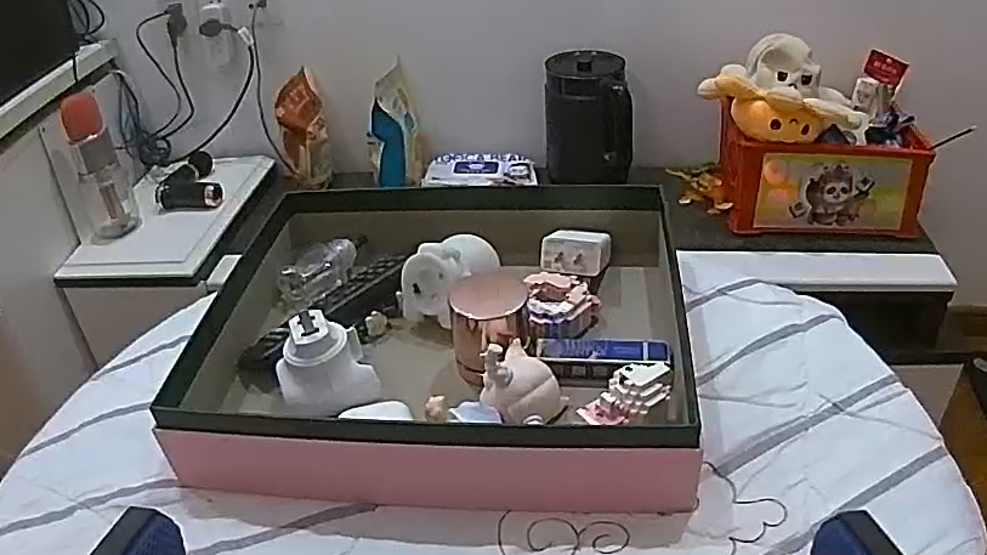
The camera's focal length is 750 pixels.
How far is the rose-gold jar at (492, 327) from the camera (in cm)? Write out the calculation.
Actual size: about 4.1 cm
Opposite edges: (452, 331), (525, 325)
Apparent size = sqrt((525 - 452)^2 + (331 - 325)^2) = 73 px
Distance = focal length * actual size / apparent size = 750 * 4.1 / 73 = 42.1 cm
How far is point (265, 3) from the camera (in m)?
1.211
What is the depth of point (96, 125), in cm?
107.9
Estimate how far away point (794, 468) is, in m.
0.366
